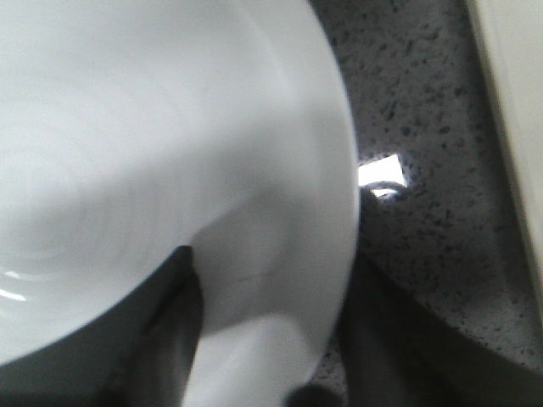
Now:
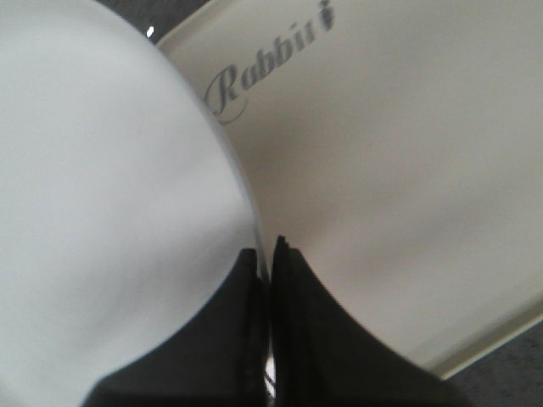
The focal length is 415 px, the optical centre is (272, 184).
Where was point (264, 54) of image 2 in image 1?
out of view
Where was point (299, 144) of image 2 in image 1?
out of view
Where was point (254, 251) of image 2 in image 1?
on the gripper
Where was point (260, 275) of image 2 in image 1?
on the gripper
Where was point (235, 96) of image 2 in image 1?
out of view
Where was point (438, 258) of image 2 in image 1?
out of view
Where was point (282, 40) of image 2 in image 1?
out of view
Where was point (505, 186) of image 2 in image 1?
out of view
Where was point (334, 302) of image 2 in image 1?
on the gripper
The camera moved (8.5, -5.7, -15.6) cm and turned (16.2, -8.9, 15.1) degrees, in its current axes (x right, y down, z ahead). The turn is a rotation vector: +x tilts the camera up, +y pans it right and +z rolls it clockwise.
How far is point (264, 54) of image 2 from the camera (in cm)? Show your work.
Match in image 1: out of view, so can't triangulate
Depth ≈ 26.7 cm
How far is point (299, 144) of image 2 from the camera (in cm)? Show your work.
Match in image 1: out of view, so can't triangulate
Depth ≈ 26.2 cm
